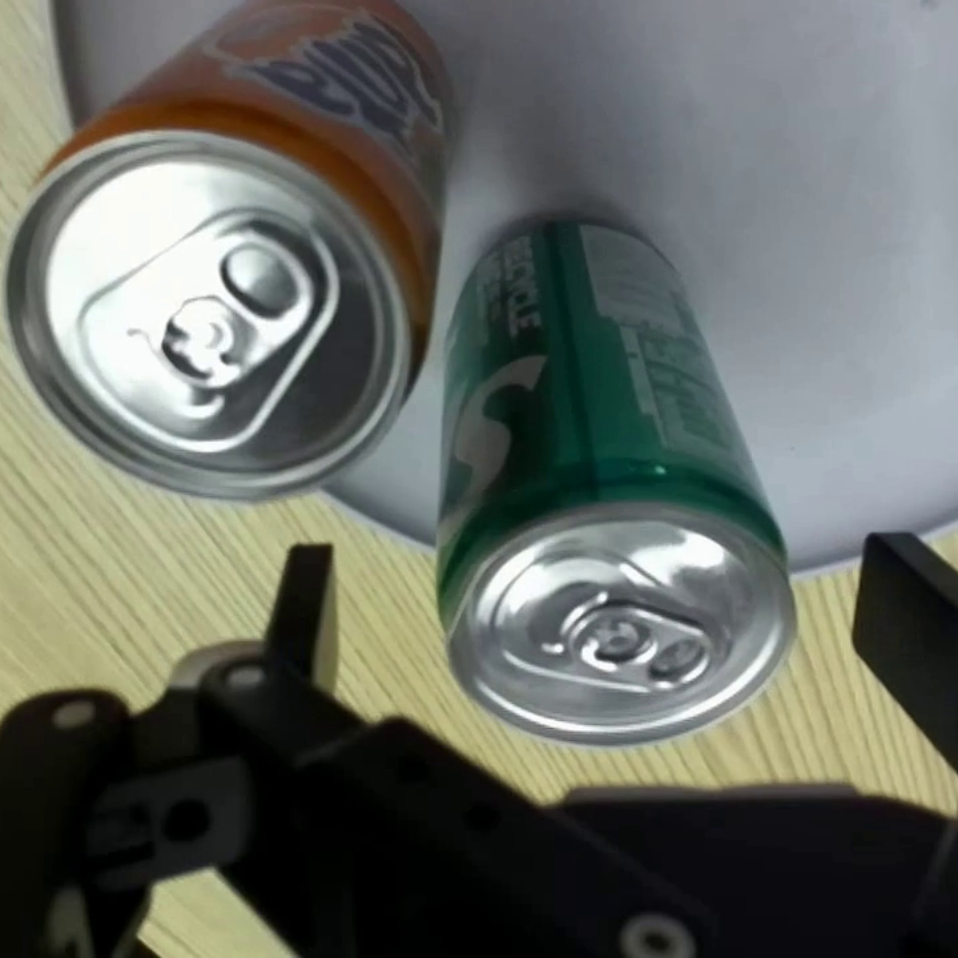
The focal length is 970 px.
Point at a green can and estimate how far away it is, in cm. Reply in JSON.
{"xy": [599, 386], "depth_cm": 15.9}
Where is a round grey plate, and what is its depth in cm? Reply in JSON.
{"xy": [913, 252], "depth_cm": 22.0}
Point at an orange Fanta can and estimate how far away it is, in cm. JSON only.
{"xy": [354, 95], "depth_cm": 13.7}
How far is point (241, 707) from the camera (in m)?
0.107
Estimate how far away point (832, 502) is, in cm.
25.4
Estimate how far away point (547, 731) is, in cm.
16.4
